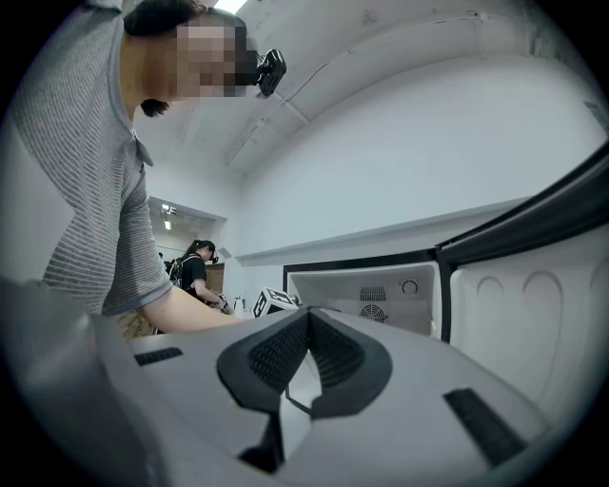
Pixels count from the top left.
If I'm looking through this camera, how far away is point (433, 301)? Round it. About 21 centimetres
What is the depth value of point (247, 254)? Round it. About 193 centimetres
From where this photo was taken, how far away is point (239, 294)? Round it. About 209 centimetres
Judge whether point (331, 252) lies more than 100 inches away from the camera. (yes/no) No
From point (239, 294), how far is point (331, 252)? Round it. About 174 centimetres
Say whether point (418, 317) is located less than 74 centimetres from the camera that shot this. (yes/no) Yes
